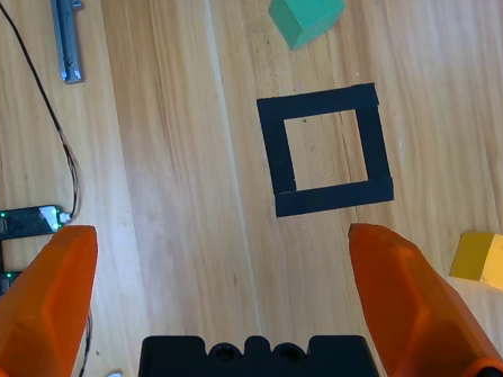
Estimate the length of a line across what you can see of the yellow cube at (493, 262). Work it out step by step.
Real size ≈ 4.0 cm
Edges: (487, 285), (502, 236)
Size in the image = √((502 - 487)² + (285 - 236)²) = 51 px
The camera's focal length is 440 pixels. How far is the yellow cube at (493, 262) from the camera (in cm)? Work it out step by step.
Depth = focal length · real size / size in the image = 440 · 4.0 / 51 = 34.5 cm
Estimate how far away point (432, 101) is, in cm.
37.9
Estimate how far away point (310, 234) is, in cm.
37.2
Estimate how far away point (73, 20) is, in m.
0.365
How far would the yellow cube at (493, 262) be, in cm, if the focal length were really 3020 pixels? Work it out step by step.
Depth = focal length · real size / size in the image = 3020 · 4.0 / 51 = 236.9 cm
